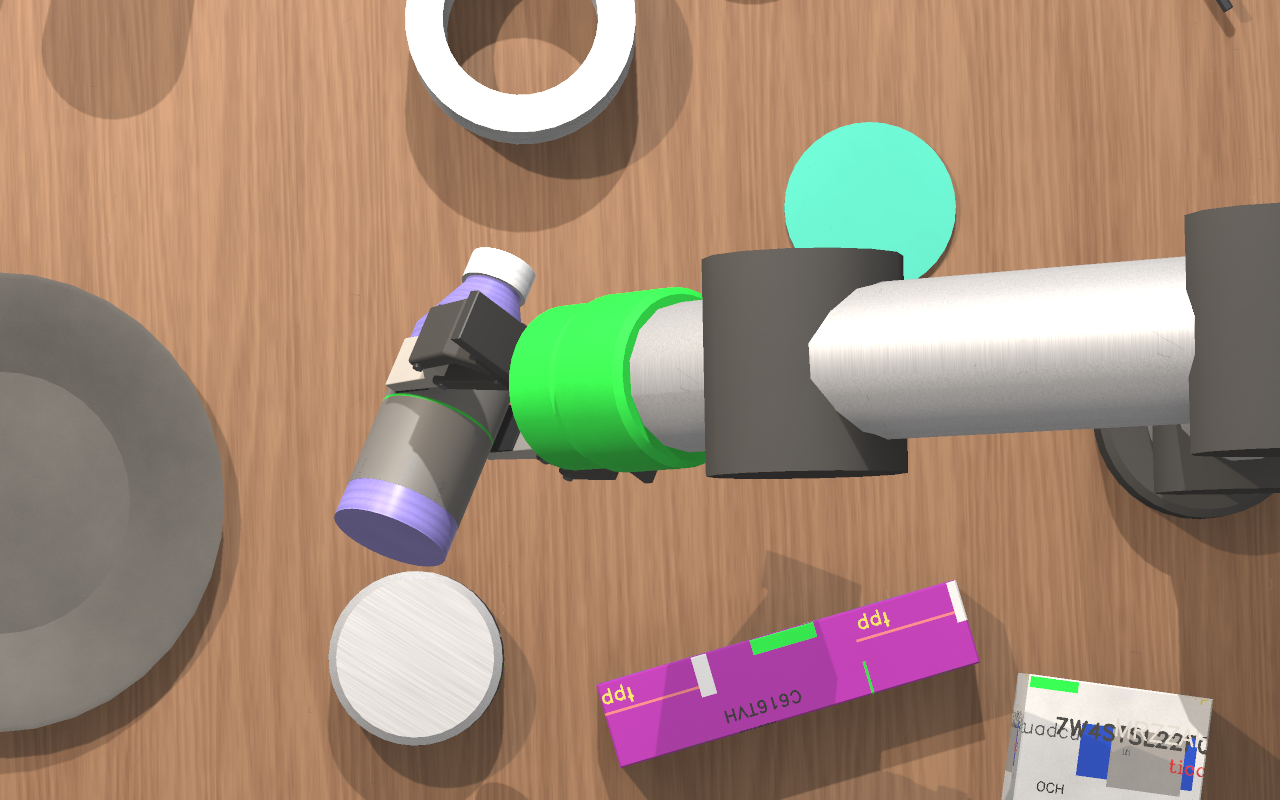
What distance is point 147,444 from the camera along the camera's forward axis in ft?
6.466

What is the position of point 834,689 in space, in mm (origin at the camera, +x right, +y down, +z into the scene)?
(95, 141, 1939)

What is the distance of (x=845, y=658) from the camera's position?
1.940 meters

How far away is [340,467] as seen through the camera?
1980mm

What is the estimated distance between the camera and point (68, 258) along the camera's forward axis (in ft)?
6.514

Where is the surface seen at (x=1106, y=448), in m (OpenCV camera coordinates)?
(0.229, 0.024, 1.950)

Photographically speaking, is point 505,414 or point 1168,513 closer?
point 505,414

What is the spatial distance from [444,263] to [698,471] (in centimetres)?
16.4

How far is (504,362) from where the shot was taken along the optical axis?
1655 millimetres

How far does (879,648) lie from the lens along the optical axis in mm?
1940

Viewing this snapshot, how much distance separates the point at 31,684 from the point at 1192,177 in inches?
24.76

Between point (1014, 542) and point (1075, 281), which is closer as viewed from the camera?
point (1075, 281)

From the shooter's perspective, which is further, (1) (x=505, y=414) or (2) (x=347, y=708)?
(2) (x=347, y=708)

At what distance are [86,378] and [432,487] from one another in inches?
13.28

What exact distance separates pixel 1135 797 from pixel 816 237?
0.319m

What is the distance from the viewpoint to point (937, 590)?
194.2 cm

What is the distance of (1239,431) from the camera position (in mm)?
1399

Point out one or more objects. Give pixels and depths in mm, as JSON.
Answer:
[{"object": "coaster", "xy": [872, 195], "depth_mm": 1984}, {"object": "box", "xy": [788, 673], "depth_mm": 1939}]
